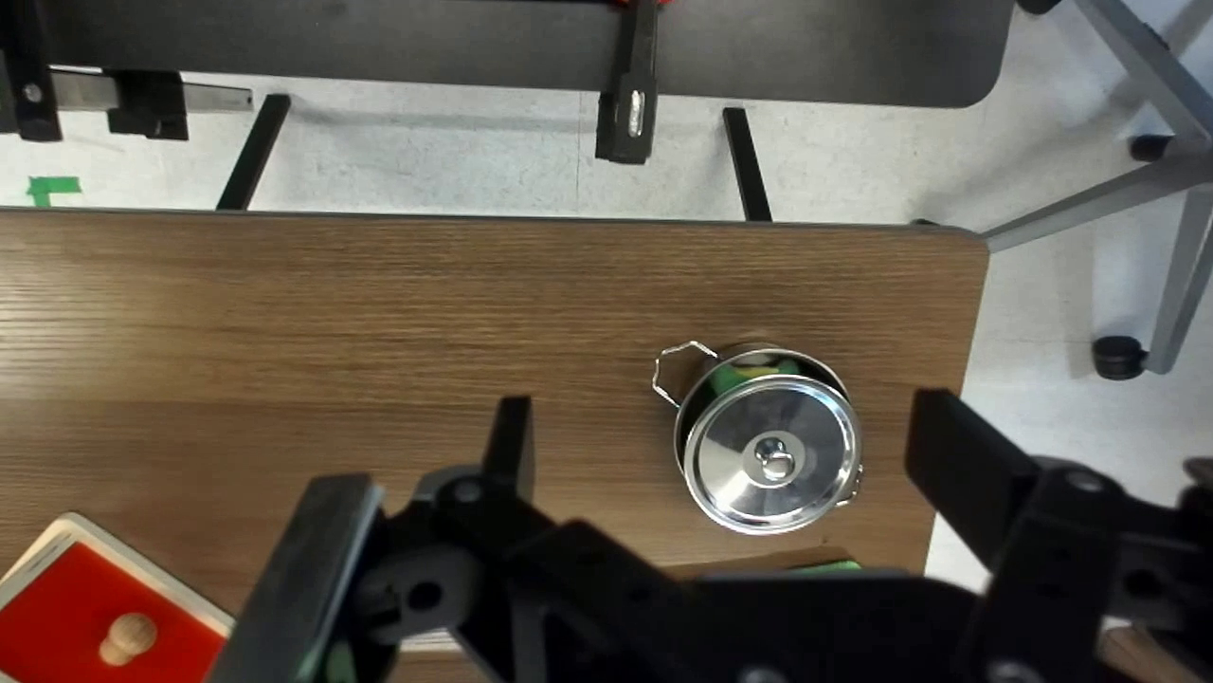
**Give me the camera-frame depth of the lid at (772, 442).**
37.7 centimeters or so.

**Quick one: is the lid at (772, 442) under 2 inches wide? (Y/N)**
N

